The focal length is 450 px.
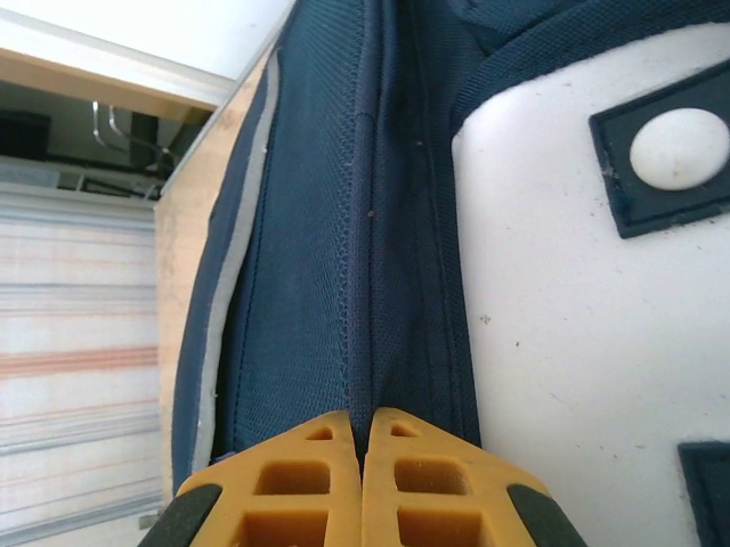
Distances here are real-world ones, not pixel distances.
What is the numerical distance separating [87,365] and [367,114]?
2.347 feet

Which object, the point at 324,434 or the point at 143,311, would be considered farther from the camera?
the point at 143,311

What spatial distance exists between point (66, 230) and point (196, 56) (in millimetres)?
363

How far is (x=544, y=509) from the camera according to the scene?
5.8 centimetres

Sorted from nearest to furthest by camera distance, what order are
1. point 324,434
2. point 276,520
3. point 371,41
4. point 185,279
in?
point 276,520
point 324,434
point 371,41
point 185,279

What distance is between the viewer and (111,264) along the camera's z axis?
727 millimetres

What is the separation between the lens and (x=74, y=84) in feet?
1.81

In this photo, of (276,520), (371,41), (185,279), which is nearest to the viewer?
(276,520)

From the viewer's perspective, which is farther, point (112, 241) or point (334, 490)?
point (112, 241)

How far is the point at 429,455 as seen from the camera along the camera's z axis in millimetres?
72

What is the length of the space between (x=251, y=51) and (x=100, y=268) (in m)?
0.43

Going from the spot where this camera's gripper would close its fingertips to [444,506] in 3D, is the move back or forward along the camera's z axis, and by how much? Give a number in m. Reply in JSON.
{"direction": "back", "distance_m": 0.035}

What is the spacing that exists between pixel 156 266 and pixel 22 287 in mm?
182

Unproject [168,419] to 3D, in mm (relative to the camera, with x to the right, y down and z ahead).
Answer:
(-285, 219, 656)

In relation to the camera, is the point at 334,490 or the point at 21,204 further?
the point at 21,204

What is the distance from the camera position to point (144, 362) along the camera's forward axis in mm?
723

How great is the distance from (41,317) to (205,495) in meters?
0.74

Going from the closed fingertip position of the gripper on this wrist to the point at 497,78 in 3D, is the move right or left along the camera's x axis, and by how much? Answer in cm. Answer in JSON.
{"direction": "right", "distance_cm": 4.7}

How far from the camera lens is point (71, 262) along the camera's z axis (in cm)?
69.3

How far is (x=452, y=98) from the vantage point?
16.7 cm

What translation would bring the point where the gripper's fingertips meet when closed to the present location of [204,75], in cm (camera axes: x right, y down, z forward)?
(-20.8, -29.1, 49.3)

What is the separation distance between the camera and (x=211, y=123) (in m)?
0.54

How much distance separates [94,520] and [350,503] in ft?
2.52

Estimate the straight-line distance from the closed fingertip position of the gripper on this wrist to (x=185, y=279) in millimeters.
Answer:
565

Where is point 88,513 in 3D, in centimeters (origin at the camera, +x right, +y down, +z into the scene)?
(-39.2, 34.7, 63.7)

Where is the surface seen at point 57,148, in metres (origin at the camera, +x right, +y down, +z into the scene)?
(-1.859, -0.745, 2.716)

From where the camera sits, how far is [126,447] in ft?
2.23
